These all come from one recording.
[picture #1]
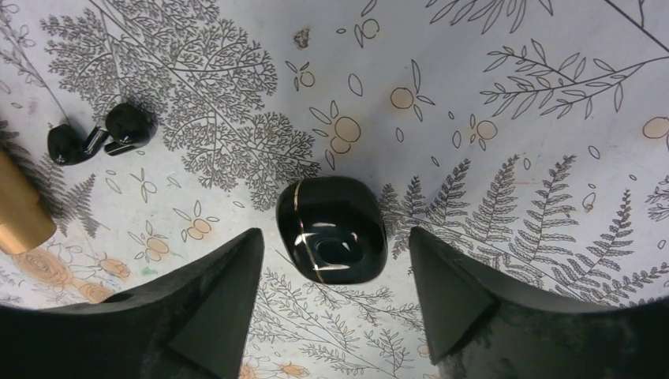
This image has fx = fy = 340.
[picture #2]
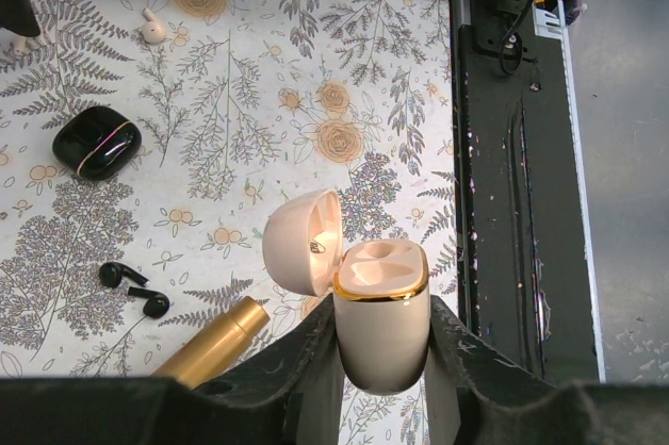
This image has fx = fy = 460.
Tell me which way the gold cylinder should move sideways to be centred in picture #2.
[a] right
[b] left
a
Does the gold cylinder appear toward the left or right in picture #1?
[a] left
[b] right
a
